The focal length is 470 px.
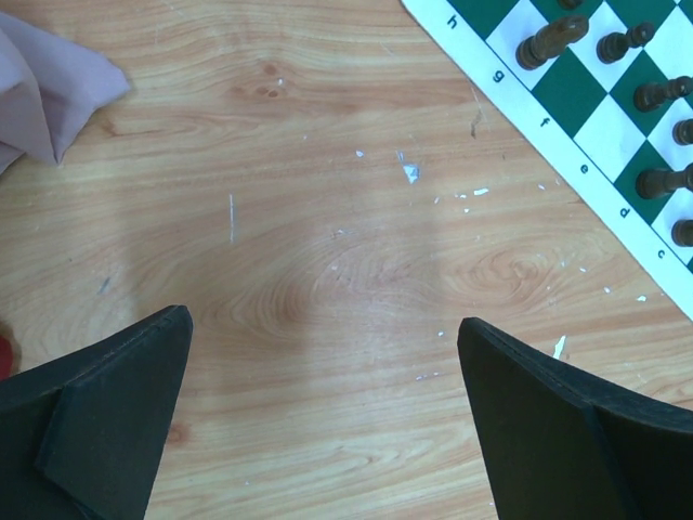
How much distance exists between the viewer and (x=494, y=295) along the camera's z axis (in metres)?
0.26

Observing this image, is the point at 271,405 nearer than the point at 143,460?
No

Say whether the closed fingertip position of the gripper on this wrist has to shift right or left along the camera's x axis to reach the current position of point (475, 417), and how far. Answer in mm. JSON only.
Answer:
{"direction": "right", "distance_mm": 44}

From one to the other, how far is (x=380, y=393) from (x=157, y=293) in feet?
0.40

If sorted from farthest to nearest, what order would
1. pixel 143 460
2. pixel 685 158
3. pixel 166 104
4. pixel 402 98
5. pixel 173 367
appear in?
pixel 685 158 > pixel 402 98 > pixel 166 104 > pixel 173 367 > pixel 143 460

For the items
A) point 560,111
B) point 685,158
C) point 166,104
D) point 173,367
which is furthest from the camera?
point 685,158

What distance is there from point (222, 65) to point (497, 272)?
178mm

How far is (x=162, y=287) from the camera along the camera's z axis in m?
0.21

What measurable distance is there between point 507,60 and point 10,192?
0.832 feet

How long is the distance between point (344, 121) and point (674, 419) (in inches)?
7.63

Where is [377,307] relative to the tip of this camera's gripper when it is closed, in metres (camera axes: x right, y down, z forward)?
(0.023, 0.004, 0.093)

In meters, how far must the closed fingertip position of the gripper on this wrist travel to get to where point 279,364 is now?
0.09

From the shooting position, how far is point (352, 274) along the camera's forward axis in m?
0.24

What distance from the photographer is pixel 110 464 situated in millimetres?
94

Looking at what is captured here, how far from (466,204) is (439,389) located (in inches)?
3.96

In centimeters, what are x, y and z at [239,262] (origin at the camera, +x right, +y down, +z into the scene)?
(-5.1, 0.1, 22.2)

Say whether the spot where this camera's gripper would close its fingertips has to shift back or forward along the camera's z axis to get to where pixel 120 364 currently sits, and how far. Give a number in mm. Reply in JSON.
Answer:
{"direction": "back", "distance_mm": 51}

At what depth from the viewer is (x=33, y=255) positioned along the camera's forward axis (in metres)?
0.20

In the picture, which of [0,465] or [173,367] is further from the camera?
[173,367]

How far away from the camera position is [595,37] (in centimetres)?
27.3

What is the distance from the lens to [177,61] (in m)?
0.21

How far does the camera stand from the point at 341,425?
0.24 metres

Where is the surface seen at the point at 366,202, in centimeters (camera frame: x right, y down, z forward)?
(1.0, -2.9, 23.9)

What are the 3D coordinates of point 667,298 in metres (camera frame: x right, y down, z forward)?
(0.198, 0.024, 0.296)

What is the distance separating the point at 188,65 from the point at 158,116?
0.091 ft

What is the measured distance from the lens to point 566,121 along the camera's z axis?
0.27 metres

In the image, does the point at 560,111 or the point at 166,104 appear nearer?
the point at 166,104
